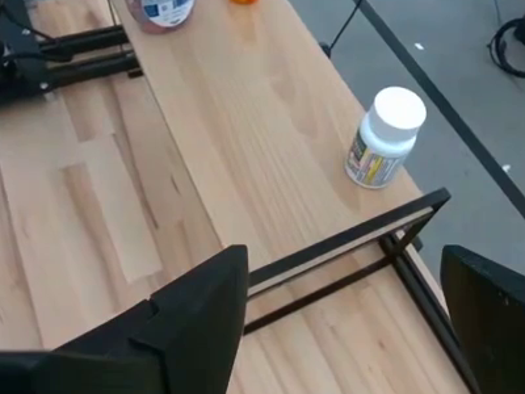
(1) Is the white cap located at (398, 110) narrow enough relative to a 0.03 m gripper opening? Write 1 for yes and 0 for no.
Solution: 0
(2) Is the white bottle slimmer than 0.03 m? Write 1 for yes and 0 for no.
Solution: 0
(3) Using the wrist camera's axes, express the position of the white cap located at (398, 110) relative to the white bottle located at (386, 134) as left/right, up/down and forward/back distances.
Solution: right: 0.009 m / up: 0.019 m / back: 0.004 m
